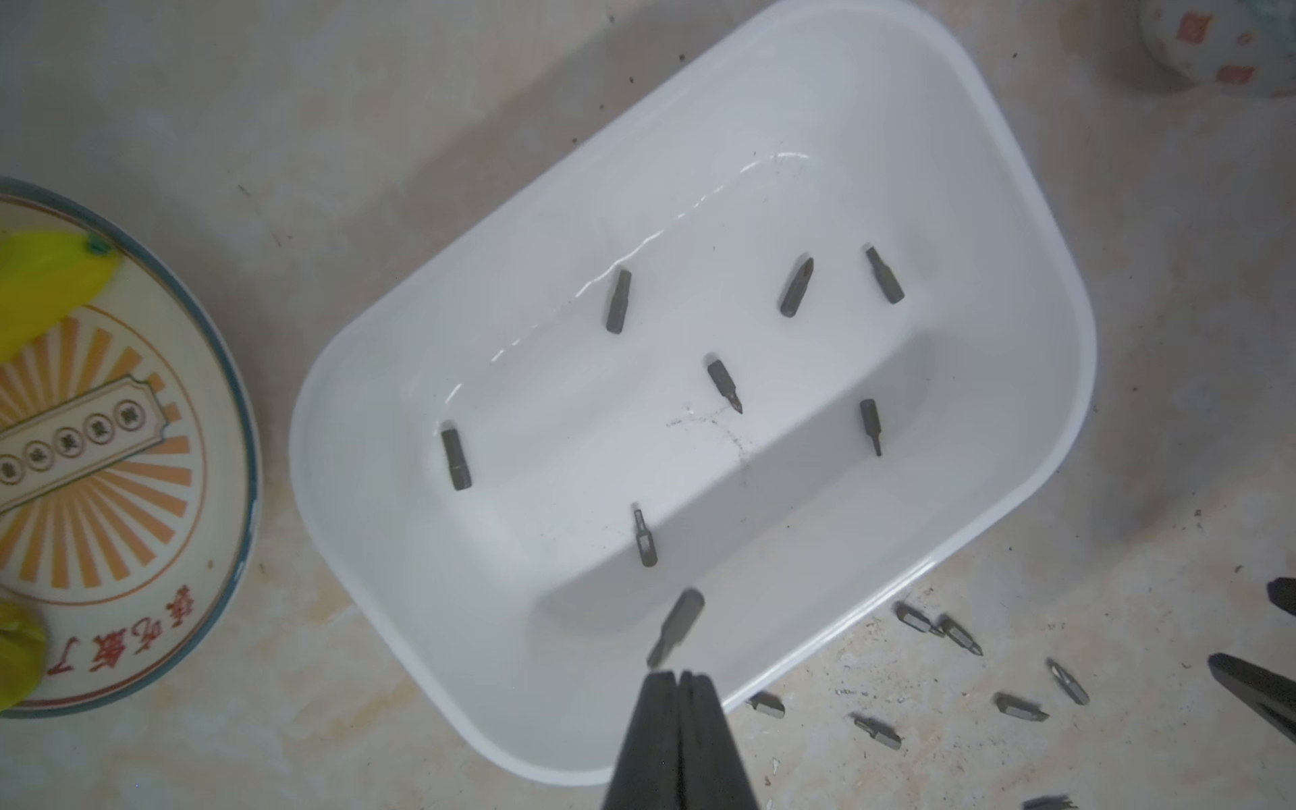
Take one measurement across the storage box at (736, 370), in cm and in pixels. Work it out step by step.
Actual size ≈ 23.7 cm
Edge pixels: (380, 632), (1023, 160)
Size in the image = sqrt((1023 - 380)^2 + (632 - 160)^2) = 798 px
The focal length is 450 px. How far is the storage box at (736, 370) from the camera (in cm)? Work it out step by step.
Depth = focal length * actual size / size in the image = 450 * 23.7 / 798 = 13.4 cm
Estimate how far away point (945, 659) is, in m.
0.220
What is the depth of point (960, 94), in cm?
12.7
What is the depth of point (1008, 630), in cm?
21.9
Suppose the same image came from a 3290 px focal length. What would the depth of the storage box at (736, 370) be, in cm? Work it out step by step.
Depth = focal length * actual size / size in the image = 3290 * 23.7 / 798 = 97.7 cm
